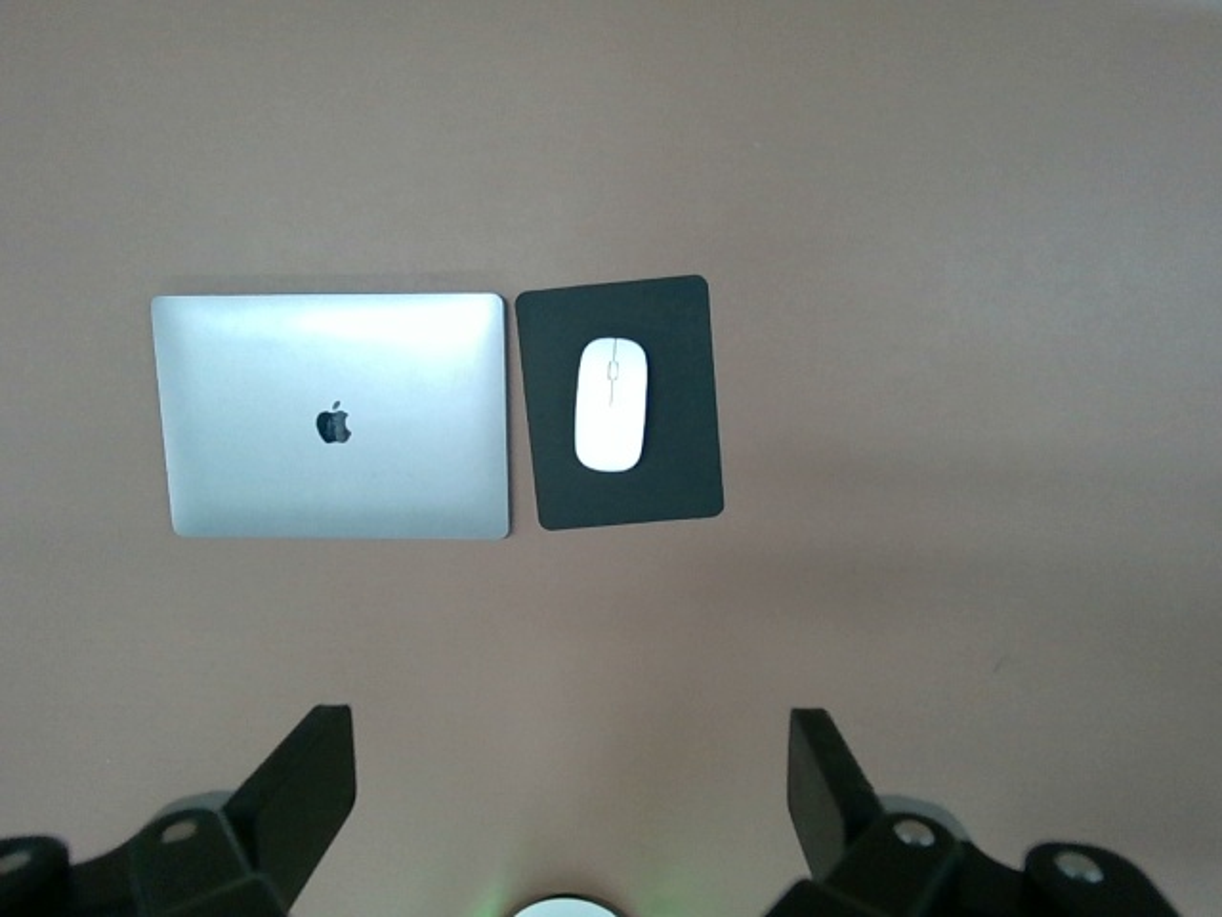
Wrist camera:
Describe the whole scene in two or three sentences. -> A closed silver laptop with a dark apple logo lies on a plain brownish surface, next to a dark mouse pad with a white computer mouse on it. Two black gripper fingers reach in from the bottom corners, and the edge of a pale round object shows between them at the bottom.
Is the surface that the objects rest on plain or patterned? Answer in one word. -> Plain
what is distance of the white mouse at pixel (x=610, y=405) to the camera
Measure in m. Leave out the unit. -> 0.623
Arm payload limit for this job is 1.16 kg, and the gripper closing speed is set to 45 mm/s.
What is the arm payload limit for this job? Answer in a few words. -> 1.16 kg
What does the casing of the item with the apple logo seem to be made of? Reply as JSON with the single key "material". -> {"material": "metal"}
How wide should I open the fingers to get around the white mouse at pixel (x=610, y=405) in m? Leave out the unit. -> 0.059
